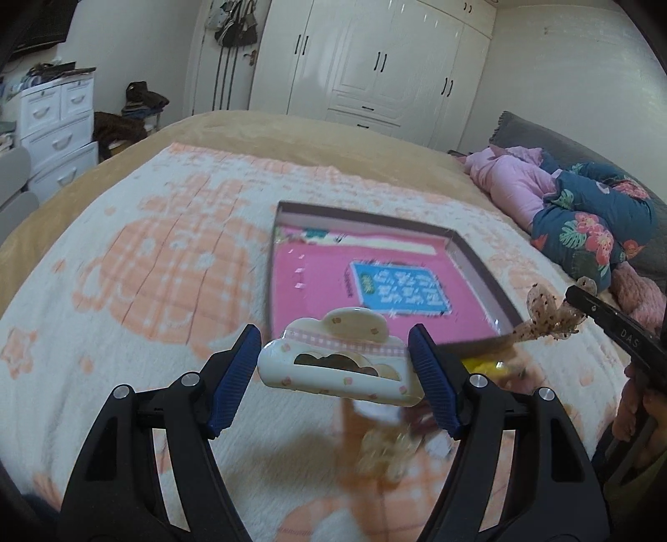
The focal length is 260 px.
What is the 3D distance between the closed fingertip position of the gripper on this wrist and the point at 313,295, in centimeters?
13.7

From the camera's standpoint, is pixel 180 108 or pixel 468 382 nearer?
pixel 468 382

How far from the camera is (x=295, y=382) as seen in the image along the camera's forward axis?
0.09 metres

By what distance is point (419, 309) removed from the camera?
0.28 metres

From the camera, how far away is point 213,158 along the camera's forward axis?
1.683ft

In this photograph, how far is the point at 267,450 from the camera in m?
0.14

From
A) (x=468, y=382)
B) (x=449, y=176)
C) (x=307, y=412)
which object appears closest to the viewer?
(x=468, y=382)

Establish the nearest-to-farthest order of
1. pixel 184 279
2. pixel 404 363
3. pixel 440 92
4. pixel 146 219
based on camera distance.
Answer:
1. pixel 404 363
2. pixel 184 279
3. pixel 146 219
4. pixel 440 92

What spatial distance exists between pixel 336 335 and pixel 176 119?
339.8 centimetres

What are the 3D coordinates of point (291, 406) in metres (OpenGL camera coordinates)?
(-0.031, -0.104, -0.168)

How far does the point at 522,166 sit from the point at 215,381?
1120mm

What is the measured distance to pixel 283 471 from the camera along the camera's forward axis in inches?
4.94

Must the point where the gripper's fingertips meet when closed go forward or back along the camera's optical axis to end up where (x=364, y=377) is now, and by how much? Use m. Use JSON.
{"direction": "back", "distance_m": 0.037}

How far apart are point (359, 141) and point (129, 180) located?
98.4 centimetres

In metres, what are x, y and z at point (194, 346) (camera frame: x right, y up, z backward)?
(-0.115, -0.067, -0.183)

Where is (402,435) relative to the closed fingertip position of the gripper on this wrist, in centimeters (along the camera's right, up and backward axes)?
(4.6, -7.7, -0.8)

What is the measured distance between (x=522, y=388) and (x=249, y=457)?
25.2 centimetres

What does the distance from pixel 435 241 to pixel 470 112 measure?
2884mm

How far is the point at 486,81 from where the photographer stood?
190.4cm

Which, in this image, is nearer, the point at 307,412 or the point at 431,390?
the point at 431,390

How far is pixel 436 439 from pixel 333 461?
88 mm

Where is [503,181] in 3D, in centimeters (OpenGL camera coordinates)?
(65.5, 32.1, -79.4)

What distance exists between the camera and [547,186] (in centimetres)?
66.2

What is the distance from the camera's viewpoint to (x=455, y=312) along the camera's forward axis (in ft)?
0.97

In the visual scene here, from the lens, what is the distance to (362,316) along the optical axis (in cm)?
10.4

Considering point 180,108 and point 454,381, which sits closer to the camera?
point 454,381

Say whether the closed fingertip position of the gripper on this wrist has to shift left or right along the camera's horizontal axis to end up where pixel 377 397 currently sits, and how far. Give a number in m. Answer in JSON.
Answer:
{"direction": "right", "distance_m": 0.018}
